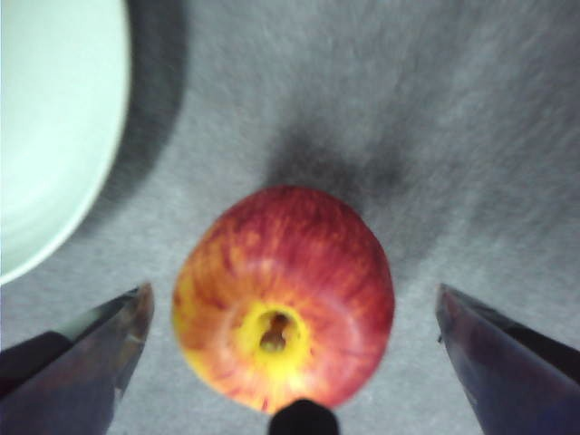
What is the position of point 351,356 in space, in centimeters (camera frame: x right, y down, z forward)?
(1.5, 3.9, 11.4)

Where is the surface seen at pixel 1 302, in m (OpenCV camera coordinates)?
(-0.146, 0.042, 0.201)

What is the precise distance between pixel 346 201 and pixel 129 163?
96mm

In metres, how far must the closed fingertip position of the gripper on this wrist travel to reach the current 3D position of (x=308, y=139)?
0.07

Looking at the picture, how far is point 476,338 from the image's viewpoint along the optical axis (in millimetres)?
110

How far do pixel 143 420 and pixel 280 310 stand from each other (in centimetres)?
13.5

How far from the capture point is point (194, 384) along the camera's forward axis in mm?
197

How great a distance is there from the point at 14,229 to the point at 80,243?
2.9 centimetres

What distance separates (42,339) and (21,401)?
0.02 meters

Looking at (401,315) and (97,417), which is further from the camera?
(401,315)

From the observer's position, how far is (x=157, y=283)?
0.19 metres

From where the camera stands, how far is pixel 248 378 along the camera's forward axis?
0.12 m

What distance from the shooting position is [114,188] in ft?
0.60

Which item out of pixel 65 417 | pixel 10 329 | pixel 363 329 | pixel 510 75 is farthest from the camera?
pixel 10 329

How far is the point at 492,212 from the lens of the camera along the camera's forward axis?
16.5 centimetres

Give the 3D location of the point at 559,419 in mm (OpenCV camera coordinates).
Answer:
(53, 41, 82)

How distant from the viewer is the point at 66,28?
0.558 ft

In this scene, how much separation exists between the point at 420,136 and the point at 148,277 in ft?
0.44

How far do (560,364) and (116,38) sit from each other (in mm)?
165

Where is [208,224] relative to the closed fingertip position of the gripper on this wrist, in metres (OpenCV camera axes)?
(-0.039, -0.022, 0.046)

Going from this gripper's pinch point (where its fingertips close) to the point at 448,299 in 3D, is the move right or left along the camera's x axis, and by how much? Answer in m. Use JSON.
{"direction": "right", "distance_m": 0.046}

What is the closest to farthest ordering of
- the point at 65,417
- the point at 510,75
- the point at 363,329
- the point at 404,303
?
1. the point at 65,417
2. the point at 363,329
3. the point at 510,75
4. the point at 404,303

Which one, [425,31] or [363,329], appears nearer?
[363,329]

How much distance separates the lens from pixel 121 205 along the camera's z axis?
0.18 m

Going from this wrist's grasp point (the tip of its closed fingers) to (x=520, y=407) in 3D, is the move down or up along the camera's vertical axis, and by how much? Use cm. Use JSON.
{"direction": "down", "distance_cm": 1.8}

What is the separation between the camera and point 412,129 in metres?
0.16

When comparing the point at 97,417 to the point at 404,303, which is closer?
the point at 97,417
